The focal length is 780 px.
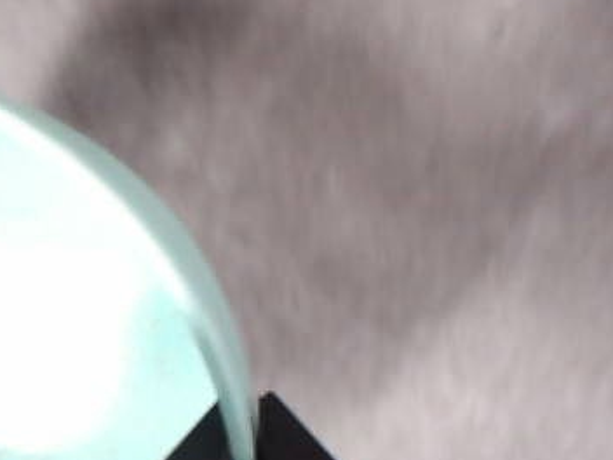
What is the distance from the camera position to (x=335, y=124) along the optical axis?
19.5 centimetres

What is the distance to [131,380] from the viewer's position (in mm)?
155

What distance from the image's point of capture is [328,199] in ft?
0.65

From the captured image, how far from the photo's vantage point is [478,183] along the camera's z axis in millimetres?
194

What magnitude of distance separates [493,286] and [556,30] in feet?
0.20

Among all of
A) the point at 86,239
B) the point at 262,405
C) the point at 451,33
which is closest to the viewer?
the point at 262,405

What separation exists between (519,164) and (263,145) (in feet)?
0.20

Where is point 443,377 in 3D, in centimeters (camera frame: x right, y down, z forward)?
(3.4, 3.7, 20.1)

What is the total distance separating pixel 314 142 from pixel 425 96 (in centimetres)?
2.9

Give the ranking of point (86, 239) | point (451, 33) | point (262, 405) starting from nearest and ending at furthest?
point (262, 405)
point (86, 239)
point (451, 33)

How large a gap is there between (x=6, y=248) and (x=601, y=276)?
0.449 ft

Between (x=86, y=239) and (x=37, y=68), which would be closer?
(x=86, y=239)

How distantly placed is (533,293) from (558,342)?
0.01 meters

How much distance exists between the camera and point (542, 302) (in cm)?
19.7

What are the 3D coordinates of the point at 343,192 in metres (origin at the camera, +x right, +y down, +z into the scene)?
(0.009, -0.009, 0.197)

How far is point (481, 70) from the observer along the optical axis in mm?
191

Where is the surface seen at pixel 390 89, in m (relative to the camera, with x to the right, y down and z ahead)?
(0.020, -0.034, 0.193)

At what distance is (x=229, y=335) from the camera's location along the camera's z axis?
0.342ft

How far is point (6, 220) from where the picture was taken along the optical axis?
14.8 cm

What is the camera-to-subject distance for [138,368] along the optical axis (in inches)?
6.04

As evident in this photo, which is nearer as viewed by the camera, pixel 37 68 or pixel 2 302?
pixel 2 302

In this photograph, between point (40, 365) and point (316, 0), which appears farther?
point (316, 0)

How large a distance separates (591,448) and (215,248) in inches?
4.16
